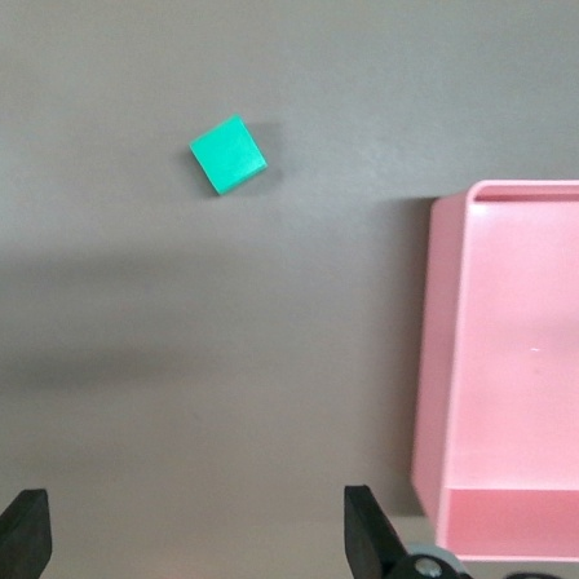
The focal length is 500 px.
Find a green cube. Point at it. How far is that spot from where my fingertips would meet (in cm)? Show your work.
Where the fingertips would meet: at (197, 494), depth ~ 16.4 cm
Green cube: at (229, 153), depth ~ 42.0 cm
Ahead = object depth - fingertip depth = 42.0 - 16.4 = 25.6 cm
Right of the fingertips ~ 1.0 cm
Down from the fingertips ~ -19.4 cm
Distance = sqrt(ahead**2 + right**2 + down**2) = sqrt(25.6**2 + 1.0**2 + (-19.4)**2) = 32.1 cm
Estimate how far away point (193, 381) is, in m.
0.514
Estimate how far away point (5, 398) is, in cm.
52.5
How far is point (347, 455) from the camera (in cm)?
52.3
